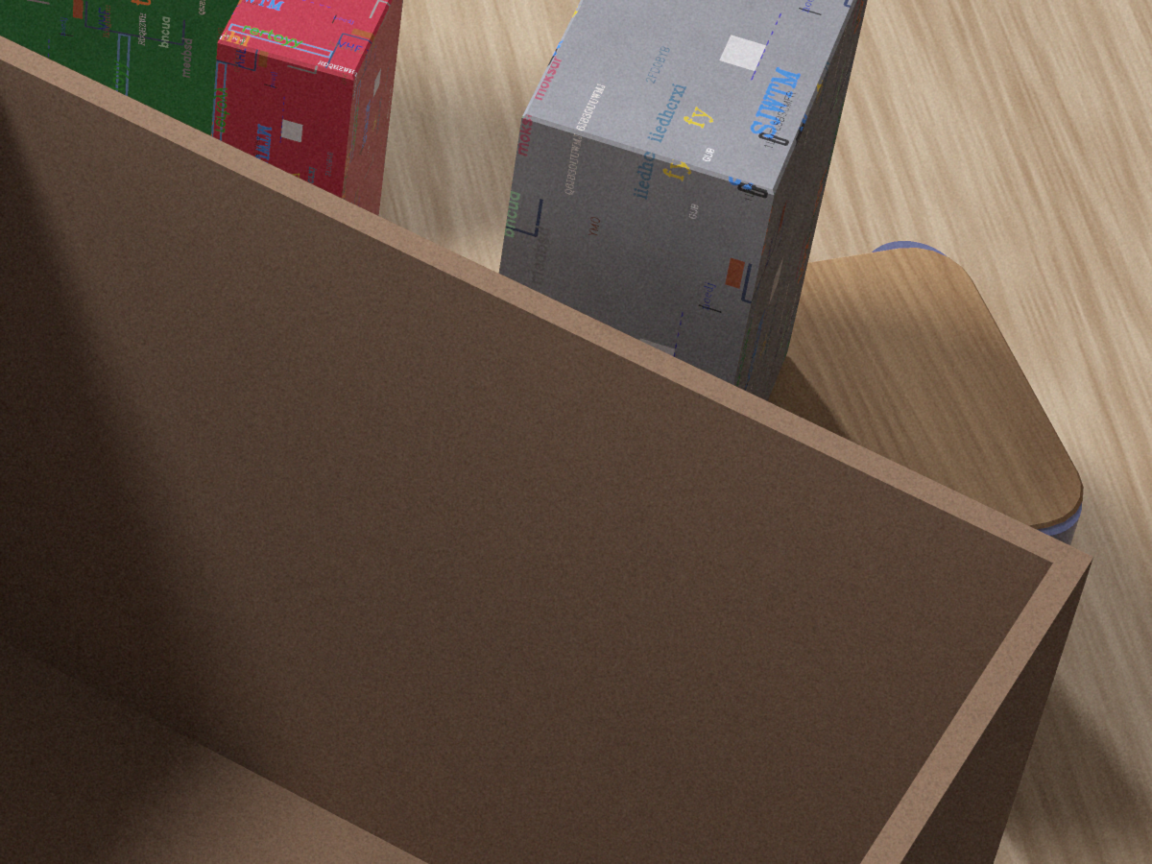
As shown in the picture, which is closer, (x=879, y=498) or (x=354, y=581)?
(x=879, y=498)

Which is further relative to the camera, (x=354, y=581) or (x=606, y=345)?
(x=354, y=581)

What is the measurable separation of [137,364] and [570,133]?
0.468ft

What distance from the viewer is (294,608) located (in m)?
1.027

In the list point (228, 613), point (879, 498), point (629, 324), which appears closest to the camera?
point (879, 498)

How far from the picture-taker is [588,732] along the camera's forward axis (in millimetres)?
998

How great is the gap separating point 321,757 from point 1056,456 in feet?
0.709

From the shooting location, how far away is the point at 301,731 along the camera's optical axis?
3.477ft

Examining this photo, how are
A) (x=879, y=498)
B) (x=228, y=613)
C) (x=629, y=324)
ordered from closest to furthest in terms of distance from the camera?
(x=879, y=498)
(x=629, y=324)
(x=228, y=613)

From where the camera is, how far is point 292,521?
1.004m

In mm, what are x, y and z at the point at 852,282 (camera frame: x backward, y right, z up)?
(-1110, 78, 42)

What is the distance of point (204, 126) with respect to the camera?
1.183 meters

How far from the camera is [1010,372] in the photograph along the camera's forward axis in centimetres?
109.3

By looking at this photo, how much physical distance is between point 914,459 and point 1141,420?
0.578ft

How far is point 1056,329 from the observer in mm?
1244

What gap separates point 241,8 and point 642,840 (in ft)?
0.788

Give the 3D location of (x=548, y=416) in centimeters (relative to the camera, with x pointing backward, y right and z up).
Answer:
(-93.0, -0.6, 0.4)

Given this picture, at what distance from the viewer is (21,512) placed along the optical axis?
106.1 cm

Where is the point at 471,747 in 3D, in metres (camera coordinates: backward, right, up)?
(-1.027, -0.027, -0.082)

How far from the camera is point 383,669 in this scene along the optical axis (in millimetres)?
1024

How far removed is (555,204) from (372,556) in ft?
0.373

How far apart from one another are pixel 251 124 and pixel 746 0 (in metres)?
0.150
